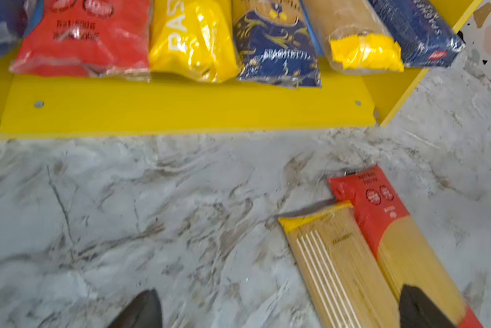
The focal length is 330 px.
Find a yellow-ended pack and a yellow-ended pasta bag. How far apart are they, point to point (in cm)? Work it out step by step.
Yellow-ended pack: at (353, 300), depth ~ 33.1 cm
Yellow-ended pasta bag: at (360, 48), depth ~ 32.7 cm
Difference across the image ~ 23.4 cm
Depth difference = 33.1 - 32.7 = 0.4 cm
Total distance = sqrt(difference across the image**2 + depth difference**2) = sqrt(23.4**2 + 0.4**2) = 23.4 cm
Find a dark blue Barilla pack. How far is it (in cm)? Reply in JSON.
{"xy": [428, 41], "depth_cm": 35.9}
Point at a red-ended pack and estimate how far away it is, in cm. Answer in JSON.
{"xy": [88, 37], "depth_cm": 23.6}
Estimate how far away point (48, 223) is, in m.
0.320
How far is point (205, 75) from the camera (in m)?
0.282
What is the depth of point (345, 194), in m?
0.409
